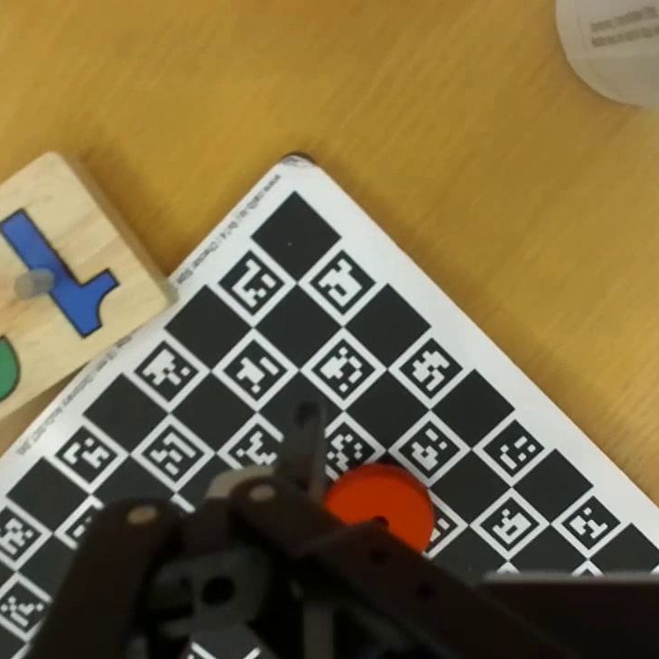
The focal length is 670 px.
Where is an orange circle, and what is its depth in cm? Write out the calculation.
Location: (374, 492)
Opposite edges: (336, 481), (433, 519)
Apparent span = sqrt((433 - 336)^2 + (519 - 481)^2) = 104 px
True span ≈ 3.4 cm
Depth = focal length * true span / apparent span = 670 * 3.4 / 104 = 21.9 cm
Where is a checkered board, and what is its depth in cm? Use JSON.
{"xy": [309, 317], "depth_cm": 21.0}
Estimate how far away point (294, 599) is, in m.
0.101
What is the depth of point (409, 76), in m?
0.200
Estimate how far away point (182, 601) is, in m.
0.111
